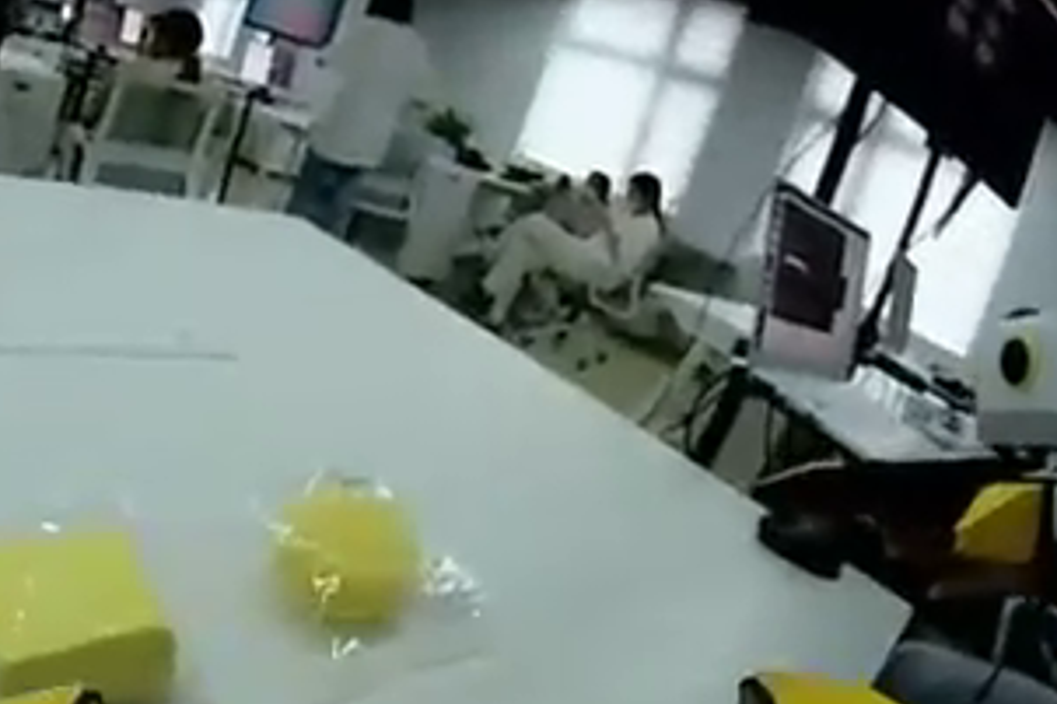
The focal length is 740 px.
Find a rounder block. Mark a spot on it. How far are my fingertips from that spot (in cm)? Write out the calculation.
Where the fingertips would meet: at (410, 636), depth ≈ 12.4 cm
Rounder block: at (348, 551), depth ≈ 38.4 cm
Ahead = object depth − fingertip depth = 38.4 − 12.4 = 26.0 cm
Right of the fingertips ≈ -3.8 cm
Down from the fingertips ≈ 5.6 cm
Total distance = √(ahead² + right² + down²) = √(26.0² + (-3.8)² + 5.6²) = 26.9 cm
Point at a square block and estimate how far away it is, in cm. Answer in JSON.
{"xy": [61, 604], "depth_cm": 26.4}
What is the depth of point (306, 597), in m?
0.38
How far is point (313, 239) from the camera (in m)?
1.24
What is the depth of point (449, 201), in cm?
448.4
